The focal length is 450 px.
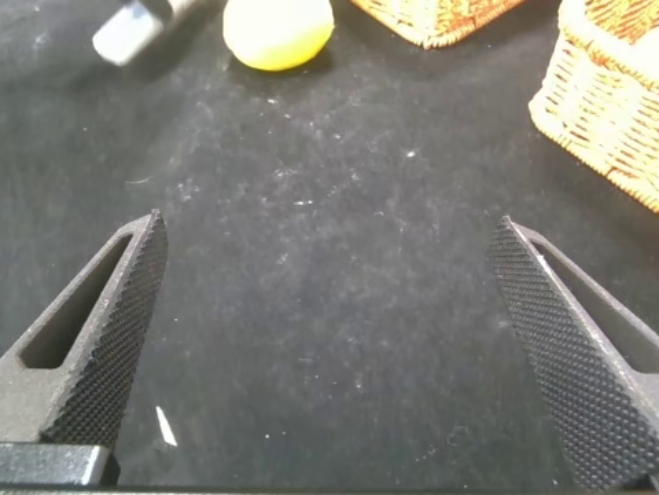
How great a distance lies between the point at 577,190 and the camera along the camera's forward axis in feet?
0.851

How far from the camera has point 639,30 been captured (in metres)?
0.284

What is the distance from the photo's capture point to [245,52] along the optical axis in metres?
0.331

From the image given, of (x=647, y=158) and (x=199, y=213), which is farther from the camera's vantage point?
(x=199, y=213)

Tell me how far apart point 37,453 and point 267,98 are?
312 millimetres

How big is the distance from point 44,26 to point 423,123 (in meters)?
0.415

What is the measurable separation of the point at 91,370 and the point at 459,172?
0.242 meters

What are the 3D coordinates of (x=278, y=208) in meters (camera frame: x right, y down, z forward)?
(-0.033, -0.025, 0.283)

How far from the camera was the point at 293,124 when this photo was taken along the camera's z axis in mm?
319

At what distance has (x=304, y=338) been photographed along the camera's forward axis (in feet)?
0.774

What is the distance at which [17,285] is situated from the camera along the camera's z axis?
27.9cm

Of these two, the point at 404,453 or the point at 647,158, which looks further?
the point at 647,158

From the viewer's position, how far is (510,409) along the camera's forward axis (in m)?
0.206

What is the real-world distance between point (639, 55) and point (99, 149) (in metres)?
0.343

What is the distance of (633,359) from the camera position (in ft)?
0.297

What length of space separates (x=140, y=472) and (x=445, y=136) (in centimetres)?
26.0

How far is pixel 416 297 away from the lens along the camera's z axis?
0.786 feet

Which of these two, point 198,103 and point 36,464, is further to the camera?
point 198,103

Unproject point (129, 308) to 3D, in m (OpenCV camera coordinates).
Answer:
(-0.046, 0.014, 0.099)

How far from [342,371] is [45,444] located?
17.2cm

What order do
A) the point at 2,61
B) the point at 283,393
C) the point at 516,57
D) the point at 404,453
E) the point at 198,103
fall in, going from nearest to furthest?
1. the point at 404,453
2. the point at 283,393
3. the point at 516,57
4. the point at 198,103
5. the point at 2,61

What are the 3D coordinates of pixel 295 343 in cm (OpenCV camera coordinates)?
(-1.8, 5.1, 23.6)

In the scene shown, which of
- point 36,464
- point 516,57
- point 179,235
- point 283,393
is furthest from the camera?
point 516,57
